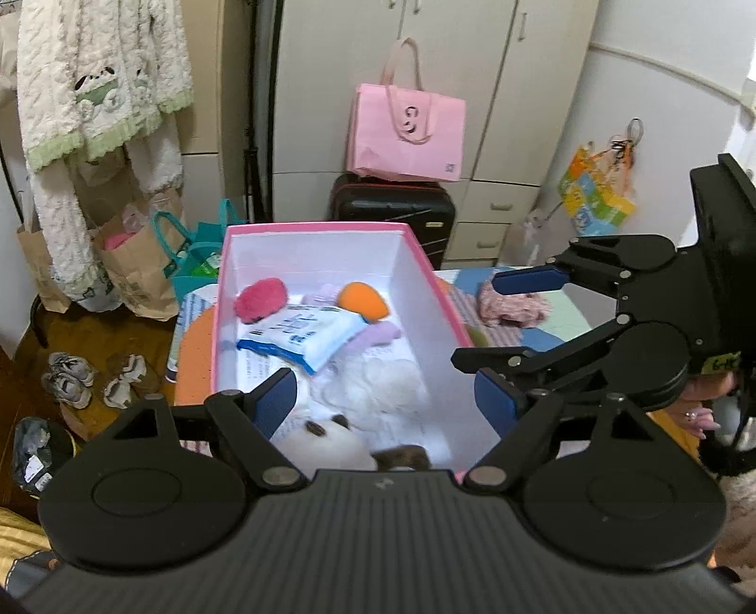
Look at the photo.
**Question:** Which is it in the photo: is the pink bag at (405,135) up or down from the pink box at (311,254)?
**Answer:** up

**Question:** So if the black suitcase at (424,205) were to go to where the orange ball at (358,297) is, what's that move in the camera's left/right, up/down and forward/back?
**Answer:** left: 141 mm / down: 246 mm / back: 618 mm

**Question:** Quick check: is the orange ball more than 40 mm wide? True or false?
**Answer:** false

**Question:** Seen from the camera, does the orange ball have to move closer or farther to get over to the pink bag at (405,135)?
**Answer:** farther

**Question:** Is the pink bag at (405,135) supposed to come closer to the camera or go farther from the camera to get to the pink box at (311,254)?
**Answer:** closer

